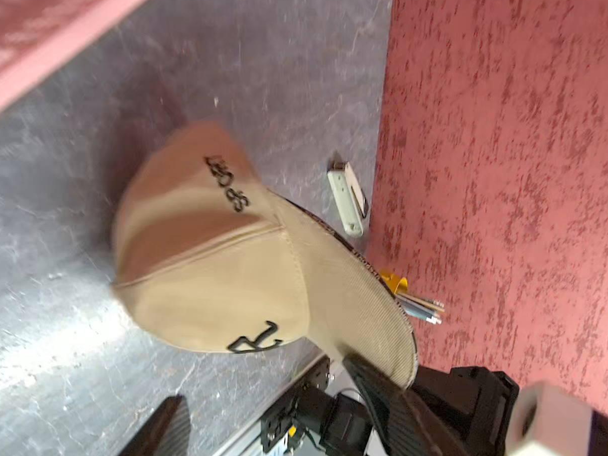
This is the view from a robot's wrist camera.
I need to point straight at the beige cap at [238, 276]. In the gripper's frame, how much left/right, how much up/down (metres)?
left: 0.033 m / down: 0.043 m
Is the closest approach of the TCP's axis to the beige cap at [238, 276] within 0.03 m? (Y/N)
N
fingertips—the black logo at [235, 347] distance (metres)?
around 0.160 m
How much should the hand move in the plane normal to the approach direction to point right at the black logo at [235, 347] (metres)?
left: 0.040 m / down: 0.101 m
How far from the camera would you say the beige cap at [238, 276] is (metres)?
around 0.221 m
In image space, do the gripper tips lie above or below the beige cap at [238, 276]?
below
